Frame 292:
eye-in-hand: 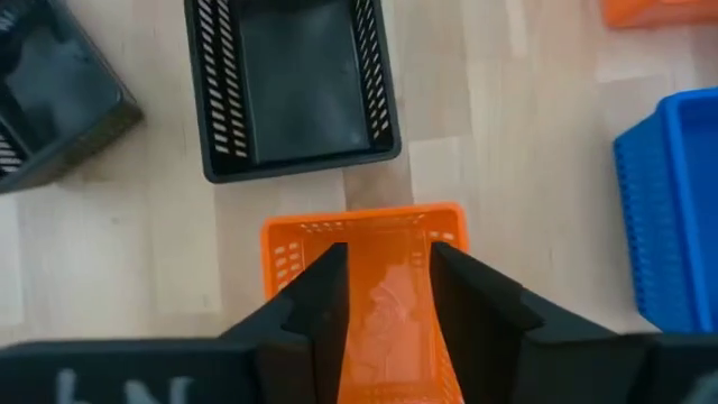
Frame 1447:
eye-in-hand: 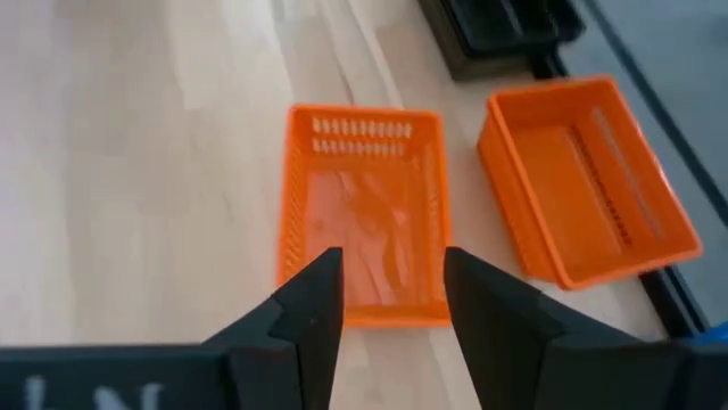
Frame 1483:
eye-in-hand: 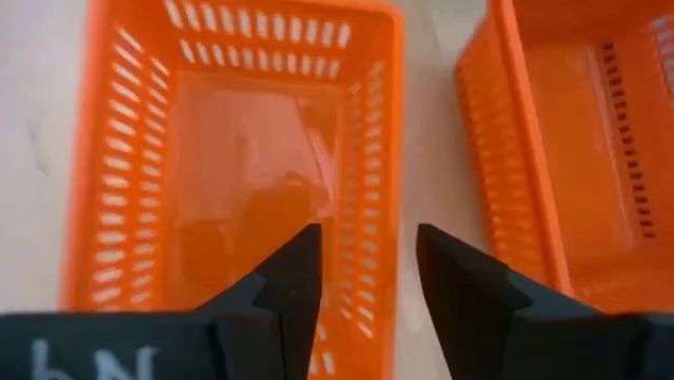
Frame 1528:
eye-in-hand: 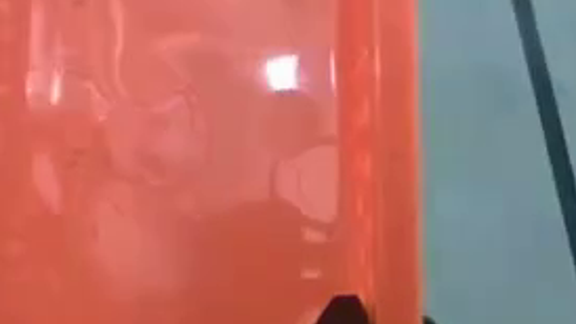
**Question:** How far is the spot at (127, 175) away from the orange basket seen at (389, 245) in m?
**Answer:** 0.157

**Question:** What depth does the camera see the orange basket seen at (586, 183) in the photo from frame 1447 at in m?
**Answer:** 0.346

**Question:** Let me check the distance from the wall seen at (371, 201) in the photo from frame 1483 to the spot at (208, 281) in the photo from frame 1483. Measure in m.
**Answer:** 0.095

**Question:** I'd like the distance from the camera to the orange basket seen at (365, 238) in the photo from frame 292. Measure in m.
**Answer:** 0.256

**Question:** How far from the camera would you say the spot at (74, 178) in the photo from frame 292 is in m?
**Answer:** 0.260

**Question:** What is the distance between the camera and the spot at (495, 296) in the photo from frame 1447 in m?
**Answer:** 0.076

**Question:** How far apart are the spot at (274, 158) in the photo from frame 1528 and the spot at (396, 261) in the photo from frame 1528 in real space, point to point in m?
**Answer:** 0.136

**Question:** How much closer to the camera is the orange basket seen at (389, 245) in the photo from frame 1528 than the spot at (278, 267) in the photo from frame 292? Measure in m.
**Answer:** 0.134

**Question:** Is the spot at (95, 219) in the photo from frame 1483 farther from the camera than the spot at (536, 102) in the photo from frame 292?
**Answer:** No

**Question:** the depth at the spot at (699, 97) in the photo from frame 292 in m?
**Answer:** 0.196

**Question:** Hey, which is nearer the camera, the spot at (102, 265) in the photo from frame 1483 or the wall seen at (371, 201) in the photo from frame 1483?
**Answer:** spot at (102, 265) in the photo from frame 1483

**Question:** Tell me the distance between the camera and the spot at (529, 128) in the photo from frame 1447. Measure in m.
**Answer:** 0.344

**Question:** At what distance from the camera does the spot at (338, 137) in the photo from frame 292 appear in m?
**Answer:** 0.261

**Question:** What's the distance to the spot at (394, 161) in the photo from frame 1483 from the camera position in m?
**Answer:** 0.142

